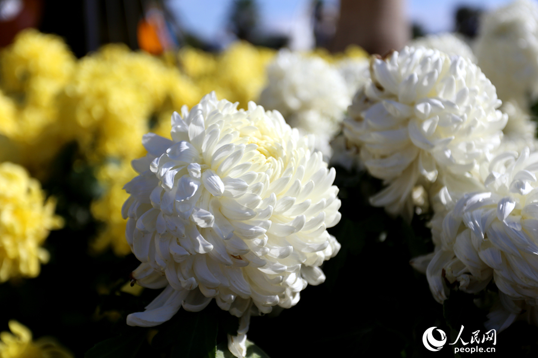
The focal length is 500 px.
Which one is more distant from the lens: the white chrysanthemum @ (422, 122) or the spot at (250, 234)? white chrysanthemum @ (422, 122)
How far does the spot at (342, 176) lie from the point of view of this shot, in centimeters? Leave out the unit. 45.5
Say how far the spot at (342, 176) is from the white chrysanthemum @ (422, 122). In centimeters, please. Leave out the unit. 10.0
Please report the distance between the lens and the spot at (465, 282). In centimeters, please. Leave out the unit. 35.1
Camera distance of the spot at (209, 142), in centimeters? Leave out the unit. 33.8
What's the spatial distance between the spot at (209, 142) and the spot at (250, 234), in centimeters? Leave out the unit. 6.8
